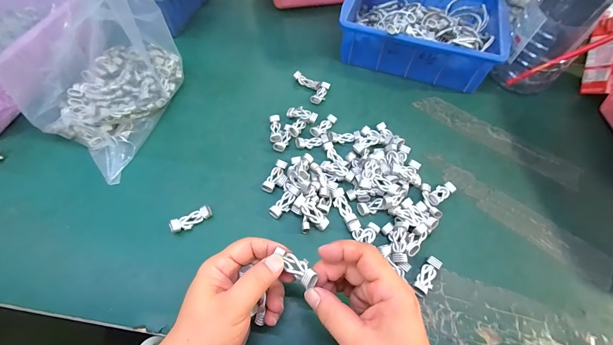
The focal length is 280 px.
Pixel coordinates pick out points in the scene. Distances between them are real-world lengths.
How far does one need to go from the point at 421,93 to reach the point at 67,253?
0.51 m

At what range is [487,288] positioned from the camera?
29.8 cm

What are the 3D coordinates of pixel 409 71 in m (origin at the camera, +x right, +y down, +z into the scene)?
(0.163, -0.160, 0.448)

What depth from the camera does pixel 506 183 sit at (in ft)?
1.20

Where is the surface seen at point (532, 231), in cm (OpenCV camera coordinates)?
(26.6, 6.9, 33.2)

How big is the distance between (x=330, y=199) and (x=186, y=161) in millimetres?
191

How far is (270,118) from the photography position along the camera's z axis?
0.40m

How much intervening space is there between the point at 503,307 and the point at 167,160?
0.42 meters

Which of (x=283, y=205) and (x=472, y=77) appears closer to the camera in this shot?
(x=283, y=205)

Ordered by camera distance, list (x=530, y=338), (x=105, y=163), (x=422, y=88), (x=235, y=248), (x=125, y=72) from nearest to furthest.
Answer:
(x=235, y=248) → (x=530, y=338) → (x=105, y=163) → (x=125, y=72) → (x=422, y=88)

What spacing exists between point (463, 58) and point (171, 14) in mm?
466

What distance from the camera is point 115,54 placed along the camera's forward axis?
0.42 meters

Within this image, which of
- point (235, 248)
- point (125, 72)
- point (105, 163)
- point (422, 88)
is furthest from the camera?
point (422, 88)

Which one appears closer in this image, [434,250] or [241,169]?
[434,250]

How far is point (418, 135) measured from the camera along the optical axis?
15.66 inches

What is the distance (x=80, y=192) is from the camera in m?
0.34

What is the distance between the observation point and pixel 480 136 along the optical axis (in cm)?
40.2

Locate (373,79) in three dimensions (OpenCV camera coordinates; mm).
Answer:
(109, -152, 463)

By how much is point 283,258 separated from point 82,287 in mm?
212

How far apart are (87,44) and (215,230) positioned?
0.32 meters

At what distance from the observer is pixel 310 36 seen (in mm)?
514

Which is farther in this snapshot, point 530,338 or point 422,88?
point 422,88

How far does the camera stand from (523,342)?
0.27m
